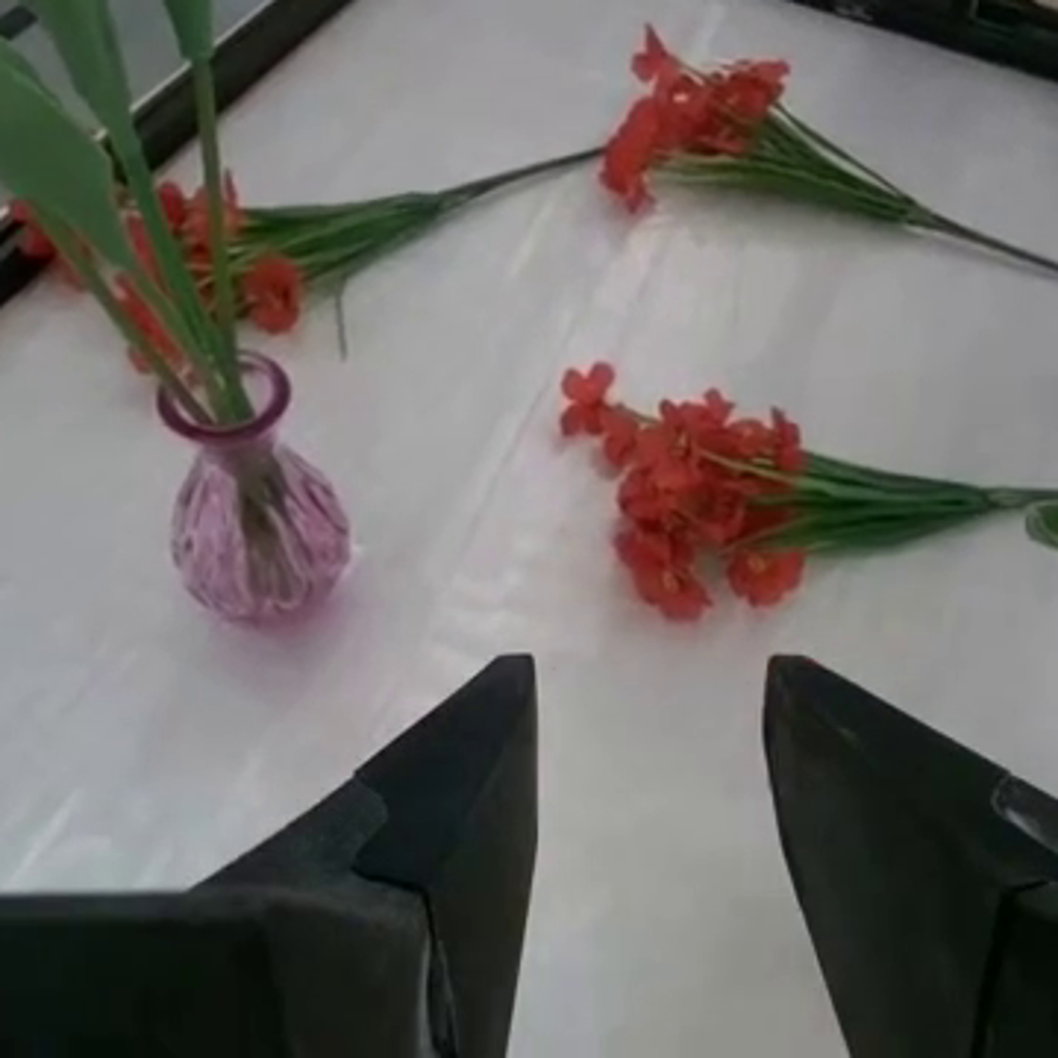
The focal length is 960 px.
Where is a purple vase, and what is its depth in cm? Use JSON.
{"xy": [257, 527], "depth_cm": 31.2}
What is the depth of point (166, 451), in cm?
39.5
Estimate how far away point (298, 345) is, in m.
0.437
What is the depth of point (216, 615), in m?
0.356
